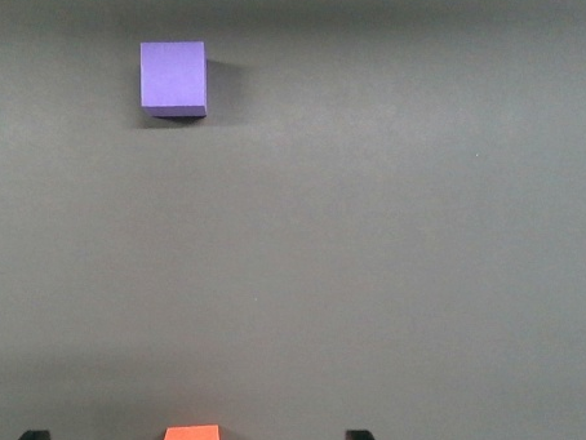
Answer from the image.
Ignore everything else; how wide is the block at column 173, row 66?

approximately 6.5 centimetres

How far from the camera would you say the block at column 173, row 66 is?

approximately 49.8 centimetres

